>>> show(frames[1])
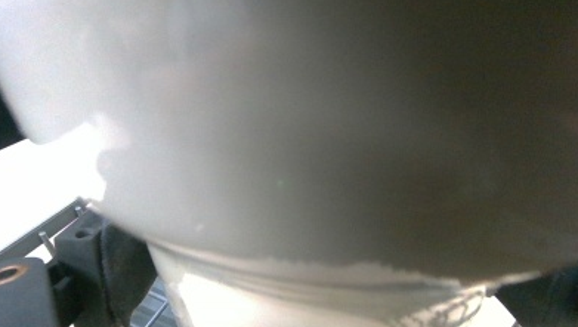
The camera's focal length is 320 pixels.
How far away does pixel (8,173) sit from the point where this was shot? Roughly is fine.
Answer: 37 centimetres
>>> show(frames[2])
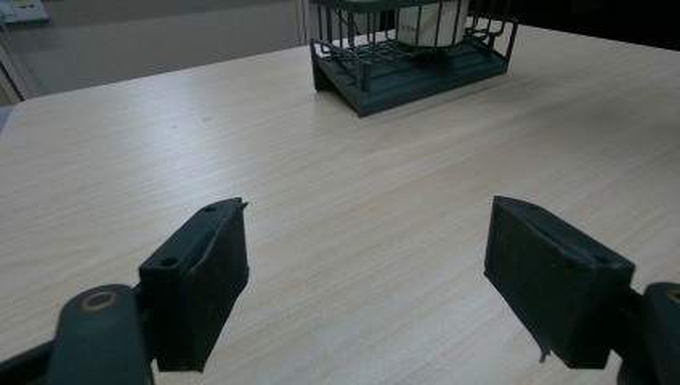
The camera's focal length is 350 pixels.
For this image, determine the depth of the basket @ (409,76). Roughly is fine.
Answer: 40 centimetres
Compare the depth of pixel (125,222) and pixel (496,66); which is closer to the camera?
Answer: pixel (125,222)
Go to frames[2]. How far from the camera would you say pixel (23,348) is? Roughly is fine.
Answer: 18 centimetres
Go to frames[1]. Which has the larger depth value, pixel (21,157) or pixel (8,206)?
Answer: pixel (21,157)
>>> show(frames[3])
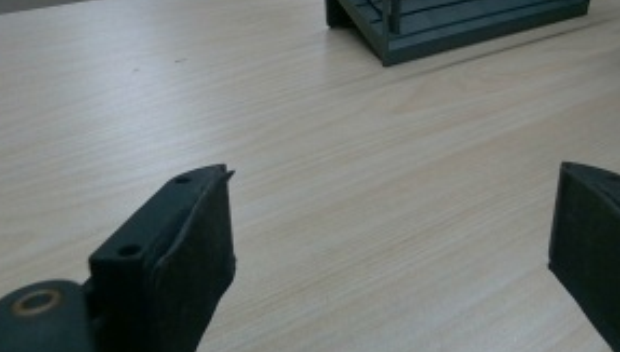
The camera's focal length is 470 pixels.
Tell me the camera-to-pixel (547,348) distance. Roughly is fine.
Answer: 17 centimetres
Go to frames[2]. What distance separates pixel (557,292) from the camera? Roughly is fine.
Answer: 7 centimetres
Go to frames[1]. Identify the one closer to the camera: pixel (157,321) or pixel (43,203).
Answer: pixel (157,321)
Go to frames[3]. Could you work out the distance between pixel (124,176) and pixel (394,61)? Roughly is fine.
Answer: 21 centimetres
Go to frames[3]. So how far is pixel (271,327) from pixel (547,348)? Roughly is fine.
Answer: 11 centimetres
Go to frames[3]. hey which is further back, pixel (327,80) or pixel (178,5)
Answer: pixel (178,5)
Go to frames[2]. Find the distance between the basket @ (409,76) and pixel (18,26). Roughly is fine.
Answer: 169 centimetres
